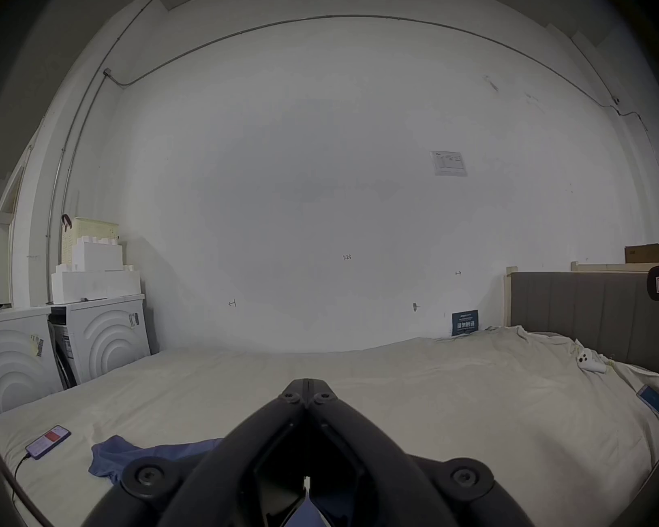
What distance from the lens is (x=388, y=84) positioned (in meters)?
1.203

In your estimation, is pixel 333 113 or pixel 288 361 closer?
pixel 288 361

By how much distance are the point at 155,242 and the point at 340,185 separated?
121.8cm

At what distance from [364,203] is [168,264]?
1.221m

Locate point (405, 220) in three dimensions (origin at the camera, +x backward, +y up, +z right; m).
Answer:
(-1.164, 0.230, 0.399)

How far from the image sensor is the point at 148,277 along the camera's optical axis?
3.942 feet

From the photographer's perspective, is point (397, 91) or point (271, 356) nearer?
point (271, 356)

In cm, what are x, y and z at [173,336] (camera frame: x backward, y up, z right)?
(-117.2, -45.3, -97.8)

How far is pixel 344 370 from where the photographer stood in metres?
0.818

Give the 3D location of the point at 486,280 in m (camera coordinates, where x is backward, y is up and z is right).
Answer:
(-1.133, -0.080, 0.910)

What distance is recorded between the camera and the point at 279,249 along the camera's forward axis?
1.174 metres

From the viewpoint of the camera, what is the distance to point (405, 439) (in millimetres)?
383

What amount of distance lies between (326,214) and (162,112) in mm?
1622

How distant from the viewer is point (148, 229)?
1216 millimetres

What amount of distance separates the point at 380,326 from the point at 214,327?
3.027 ft

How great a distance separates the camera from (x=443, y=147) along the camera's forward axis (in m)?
1.178

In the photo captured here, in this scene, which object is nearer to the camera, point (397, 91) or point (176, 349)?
point (176, 349)

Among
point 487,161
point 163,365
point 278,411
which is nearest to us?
point 278,411

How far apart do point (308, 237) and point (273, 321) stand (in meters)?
0.477

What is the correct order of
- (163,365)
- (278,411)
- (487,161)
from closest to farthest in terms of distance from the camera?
1. (278,411)
2. (163,365)
3. (487,161)

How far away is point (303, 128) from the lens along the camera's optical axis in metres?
1.197

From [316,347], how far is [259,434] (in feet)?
3.756

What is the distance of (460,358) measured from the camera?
0.753 metres
